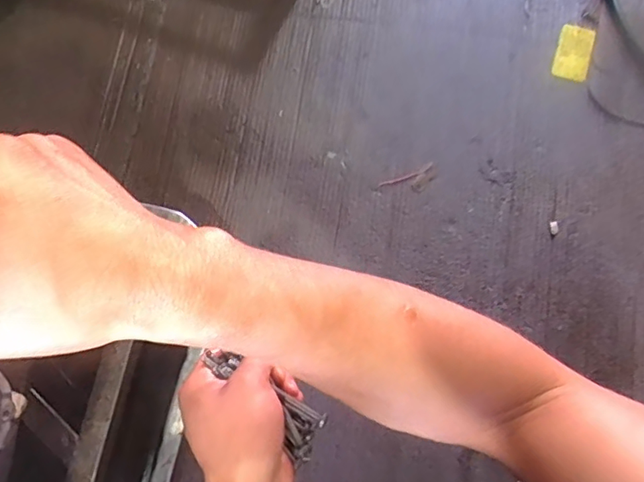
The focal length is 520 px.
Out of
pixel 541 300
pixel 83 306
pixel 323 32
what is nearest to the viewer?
pixel 83 306

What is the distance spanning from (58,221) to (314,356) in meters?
0.133

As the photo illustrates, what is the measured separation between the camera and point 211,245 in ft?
0.786

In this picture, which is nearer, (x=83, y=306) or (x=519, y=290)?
(x=83, y=306)

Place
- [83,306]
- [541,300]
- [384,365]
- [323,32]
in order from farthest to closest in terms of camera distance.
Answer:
[323,32]
[541,300]
[384,365]
[83,306]

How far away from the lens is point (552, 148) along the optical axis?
72.9 centimetres

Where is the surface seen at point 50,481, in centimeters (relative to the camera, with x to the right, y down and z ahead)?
(-26.9, 23.8, 51.0)

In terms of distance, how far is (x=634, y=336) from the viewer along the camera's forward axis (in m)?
0.696

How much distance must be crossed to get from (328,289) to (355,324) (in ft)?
0.075

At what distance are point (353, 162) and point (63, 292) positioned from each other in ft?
1.931

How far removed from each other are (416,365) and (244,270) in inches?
4.49

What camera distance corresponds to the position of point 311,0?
2.673 ft

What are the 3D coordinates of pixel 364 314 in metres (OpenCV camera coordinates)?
(0.023, 0.039, 0.273)

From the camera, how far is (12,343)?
19.7cm

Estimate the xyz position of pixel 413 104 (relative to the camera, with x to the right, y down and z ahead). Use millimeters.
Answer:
(138, -205, 773)

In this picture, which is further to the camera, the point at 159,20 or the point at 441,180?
the point at 159,20

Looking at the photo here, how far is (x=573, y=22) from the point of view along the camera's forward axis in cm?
78.2

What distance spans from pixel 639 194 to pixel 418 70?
1.185 ft

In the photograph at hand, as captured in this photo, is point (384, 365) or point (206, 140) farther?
point (206, 140)

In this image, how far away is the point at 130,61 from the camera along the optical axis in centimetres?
80.0

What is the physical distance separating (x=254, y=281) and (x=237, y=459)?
0.140 metres

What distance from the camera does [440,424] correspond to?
1.034 feet

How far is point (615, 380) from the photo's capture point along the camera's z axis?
0.704m
